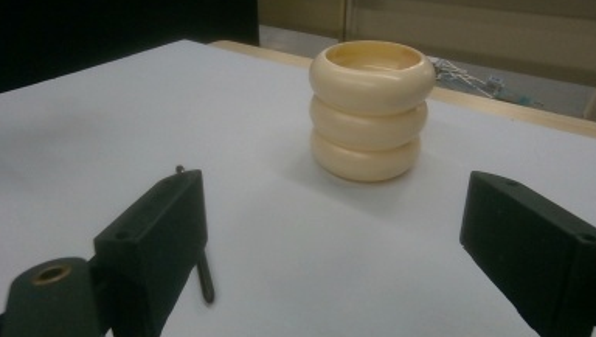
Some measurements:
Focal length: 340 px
Question: distance camera point (x=505, y=266)
Answer in m. Format: JSON
Answer: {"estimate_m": 0.080}

Question: Point to the holder, then give the depth in m. Format: JSON
Answer: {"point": [373, 114], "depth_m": 0.257}

